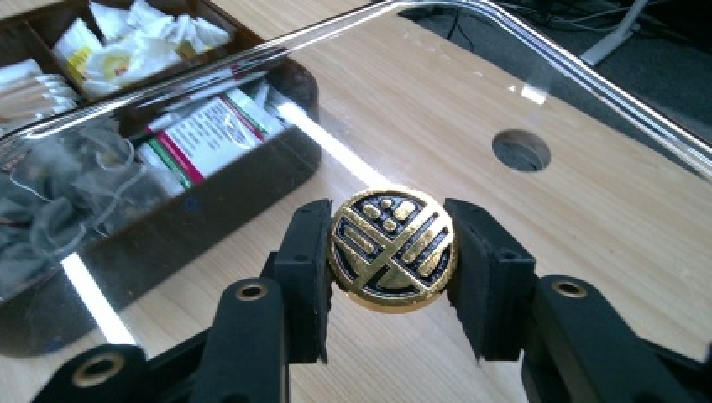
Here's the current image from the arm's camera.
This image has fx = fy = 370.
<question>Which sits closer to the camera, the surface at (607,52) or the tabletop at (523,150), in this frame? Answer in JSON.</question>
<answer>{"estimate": "tabletop at (523,150)"}</answer>
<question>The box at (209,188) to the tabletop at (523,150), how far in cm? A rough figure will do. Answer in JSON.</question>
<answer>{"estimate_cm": 25}</answer>
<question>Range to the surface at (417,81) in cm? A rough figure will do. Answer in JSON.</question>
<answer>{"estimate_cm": 36}</answer>
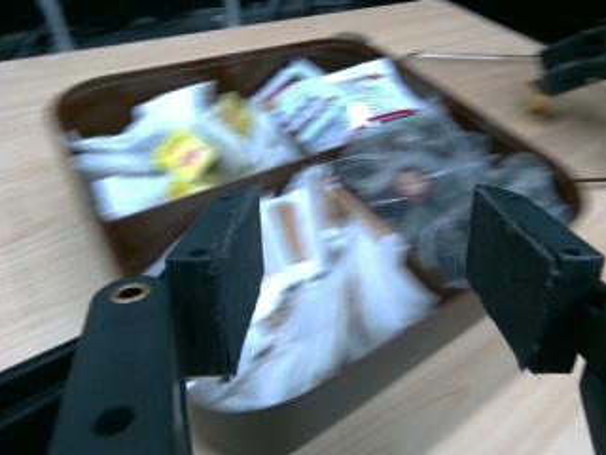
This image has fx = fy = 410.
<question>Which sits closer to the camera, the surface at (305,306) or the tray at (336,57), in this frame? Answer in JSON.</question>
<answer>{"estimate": "surface at (305,306)"}</answer>
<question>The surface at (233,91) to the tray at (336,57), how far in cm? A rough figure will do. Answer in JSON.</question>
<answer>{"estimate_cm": 10}</answer>
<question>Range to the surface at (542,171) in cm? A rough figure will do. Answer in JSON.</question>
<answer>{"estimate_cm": 25}</answer>
